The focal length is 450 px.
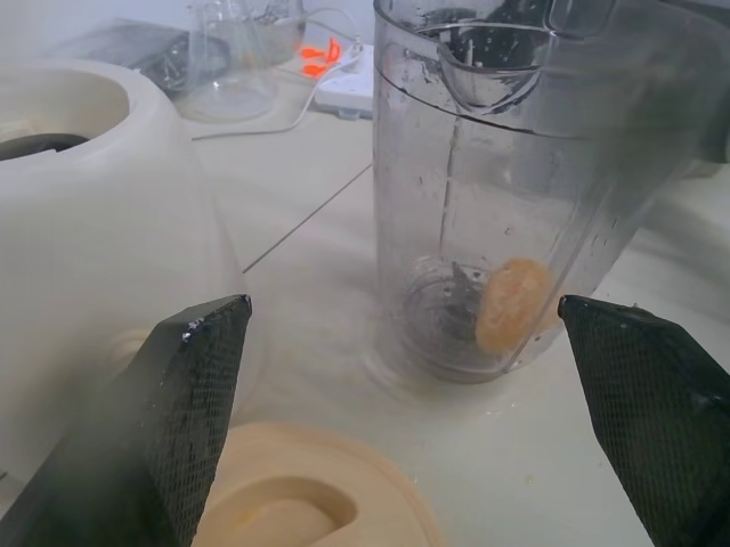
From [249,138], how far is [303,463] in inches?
14.09

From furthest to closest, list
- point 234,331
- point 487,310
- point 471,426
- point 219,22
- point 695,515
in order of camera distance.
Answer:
point 219,22
point 471,426
point 487,310
point 234,331
point 695,515

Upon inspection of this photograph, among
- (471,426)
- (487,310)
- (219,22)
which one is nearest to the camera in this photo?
(487,310)

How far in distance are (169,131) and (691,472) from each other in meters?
0.17

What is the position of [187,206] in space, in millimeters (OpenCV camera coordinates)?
(-66, -25, 170)

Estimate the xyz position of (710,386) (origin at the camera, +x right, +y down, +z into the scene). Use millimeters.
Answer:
(48, 16, 61)

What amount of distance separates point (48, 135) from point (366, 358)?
18.7cm

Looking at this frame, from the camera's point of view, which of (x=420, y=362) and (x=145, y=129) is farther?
(x=420, y=362)

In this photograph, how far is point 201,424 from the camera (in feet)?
0.23

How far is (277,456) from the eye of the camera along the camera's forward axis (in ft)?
0.64

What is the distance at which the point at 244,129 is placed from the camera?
0.47 metres

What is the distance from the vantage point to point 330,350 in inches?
10.50

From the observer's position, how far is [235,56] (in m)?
0.51

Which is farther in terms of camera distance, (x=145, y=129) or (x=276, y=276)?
(x=276, y=276)

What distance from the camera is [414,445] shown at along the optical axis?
223 mm

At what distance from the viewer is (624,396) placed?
77mm

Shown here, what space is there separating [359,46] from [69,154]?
0.57 metres

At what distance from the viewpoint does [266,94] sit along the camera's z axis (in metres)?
0.53

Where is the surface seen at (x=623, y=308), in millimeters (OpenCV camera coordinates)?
(49, 6, 85)

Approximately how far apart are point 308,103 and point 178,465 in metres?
0.49

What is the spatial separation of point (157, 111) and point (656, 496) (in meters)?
0.18

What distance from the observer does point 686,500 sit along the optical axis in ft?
0.20
